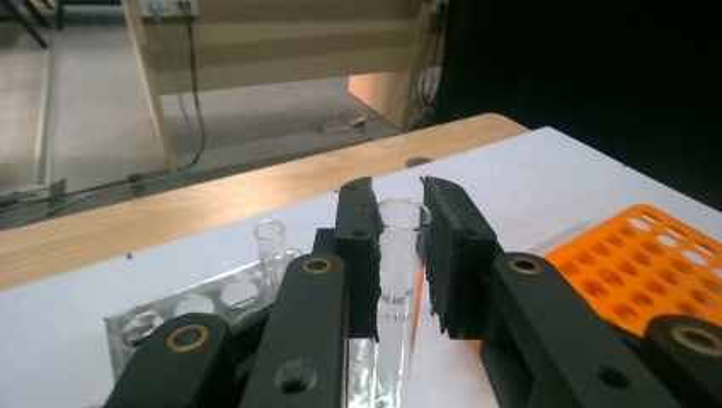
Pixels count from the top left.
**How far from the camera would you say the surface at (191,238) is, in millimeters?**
324

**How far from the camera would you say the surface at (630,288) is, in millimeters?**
263

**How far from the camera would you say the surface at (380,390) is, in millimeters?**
103

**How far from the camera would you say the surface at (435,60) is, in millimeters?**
1849

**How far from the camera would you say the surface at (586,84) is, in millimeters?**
1135

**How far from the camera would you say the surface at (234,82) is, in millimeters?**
1494

